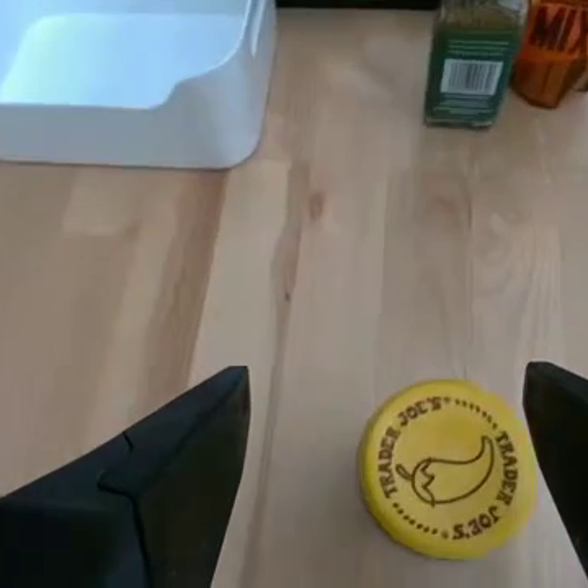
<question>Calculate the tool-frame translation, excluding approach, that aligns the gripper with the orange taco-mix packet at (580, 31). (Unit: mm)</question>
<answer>Right 116 mm, up 89 mm</answer>
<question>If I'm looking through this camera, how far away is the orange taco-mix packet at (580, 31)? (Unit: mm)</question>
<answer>271 mm</answer>
